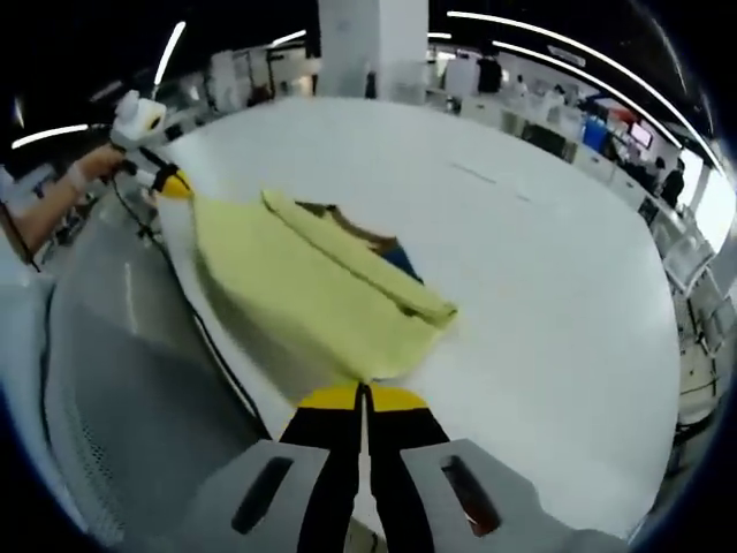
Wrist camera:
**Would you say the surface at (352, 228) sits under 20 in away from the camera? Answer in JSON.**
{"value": true}

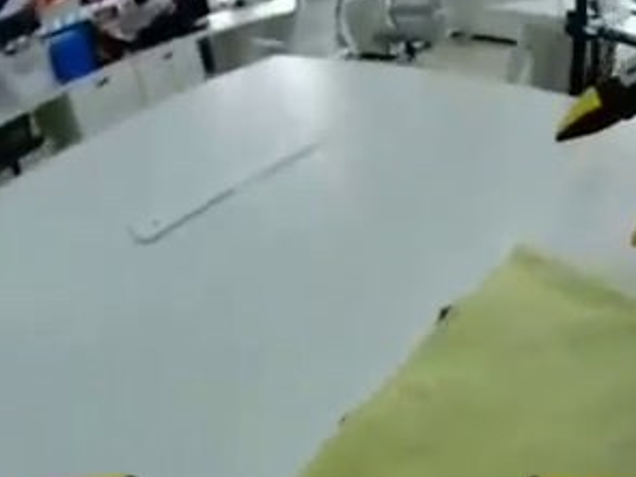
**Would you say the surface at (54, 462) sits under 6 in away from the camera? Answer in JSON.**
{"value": false}

